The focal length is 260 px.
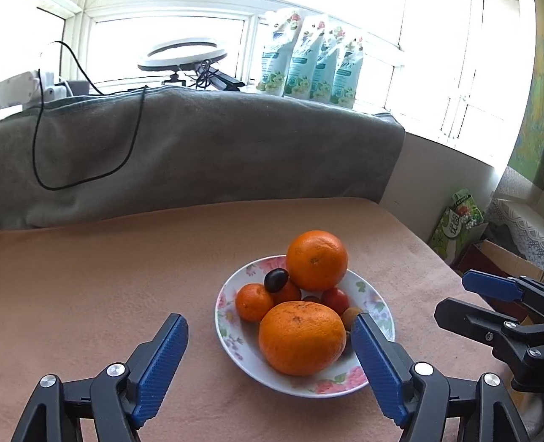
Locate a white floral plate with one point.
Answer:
(376, 313)

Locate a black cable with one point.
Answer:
[33,153]

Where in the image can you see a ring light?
[182, 58]

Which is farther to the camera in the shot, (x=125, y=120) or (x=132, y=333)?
(x=125, y=120)

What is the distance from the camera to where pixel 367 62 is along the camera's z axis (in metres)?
1.172

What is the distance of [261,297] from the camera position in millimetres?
229

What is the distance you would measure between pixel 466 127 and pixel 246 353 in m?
2.217

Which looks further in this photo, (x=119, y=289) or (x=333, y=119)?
(x=333, y=119)

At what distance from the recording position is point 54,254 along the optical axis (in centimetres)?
27.0

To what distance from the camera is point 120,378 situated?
0.061m

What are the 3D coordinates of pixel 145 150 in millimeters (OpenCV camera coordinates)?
(-170, -100, 315)

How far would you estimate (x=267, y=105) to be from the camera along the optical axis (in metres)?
0.362

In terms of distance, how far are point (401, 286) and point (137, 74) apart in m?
1.168

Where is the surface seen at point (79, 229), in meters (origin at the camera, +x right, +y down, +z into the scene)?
(-0.298, 0.005, 0.321)

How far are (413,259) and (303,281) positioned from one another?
262mm

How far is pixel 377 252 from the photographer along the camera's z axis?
0.397 m

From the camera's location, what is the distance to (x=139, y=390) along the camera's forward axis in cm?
5.9

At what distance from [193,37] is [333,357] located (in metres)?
0.854

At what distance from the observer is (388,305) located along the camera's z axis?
0.292m

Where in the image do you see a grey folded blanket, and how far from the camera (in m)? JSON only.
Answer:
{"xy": [190, 153], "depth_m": 0.342}
